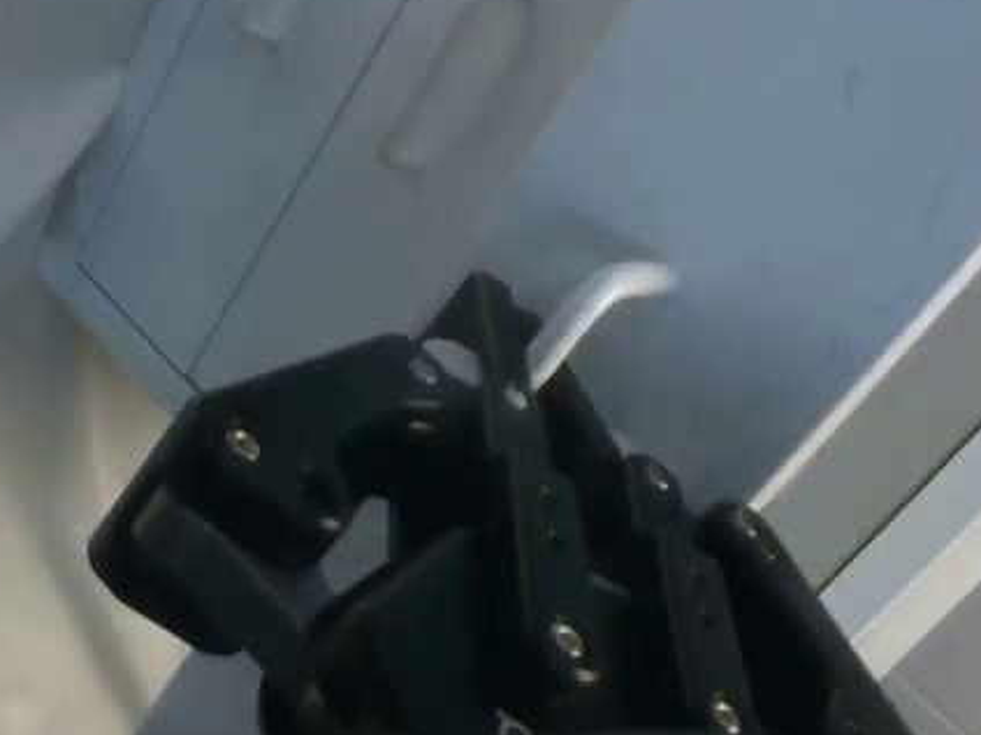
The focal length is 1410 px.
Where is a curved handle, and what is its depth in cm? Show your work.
Location: (485, 45)
Edges: (434, 58), (500, 97)
Size in pixels = sqrt((500 - 434)^2 + (97 - 58)^2) = 77 px
True size: about 2.6 cm
Distance = focal length * true size / size in pixels = 1410 * 2.6 / 77 = 47.6 cm
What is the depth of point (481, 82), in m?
0.459
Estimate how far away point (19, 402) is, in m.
0.671
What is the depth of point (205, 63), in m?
0.534
